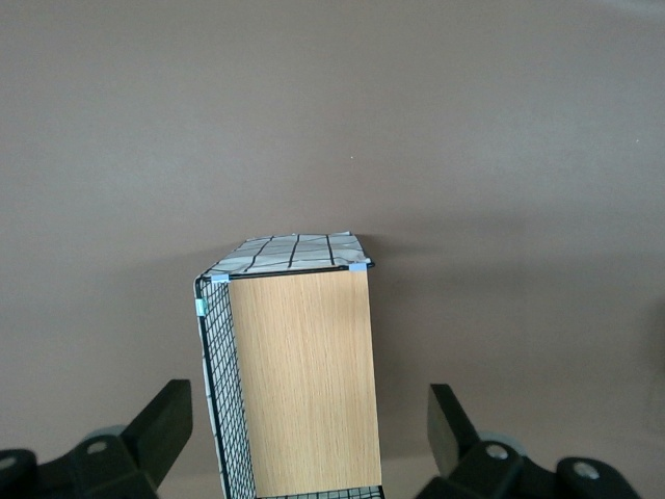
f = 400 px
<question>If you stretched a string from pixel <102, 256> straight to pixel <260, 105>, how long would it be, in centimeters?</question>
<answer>30.1 centimeters</answer>
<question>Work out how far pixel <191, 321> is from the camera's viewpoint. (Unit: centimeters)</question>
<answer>57.6 centimeters</answer>
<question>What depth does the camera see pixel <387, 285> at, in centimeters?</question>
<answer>57.6 centimeters</answer>
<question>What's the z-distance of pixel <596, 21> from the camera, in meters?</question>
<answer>0.529 meters</answer>
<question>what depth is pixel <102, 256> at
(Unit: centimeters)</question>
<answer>55.6 centimeters</answer>
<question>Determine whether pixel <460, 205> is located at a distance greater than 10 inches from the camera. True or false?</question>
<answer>True</answer>
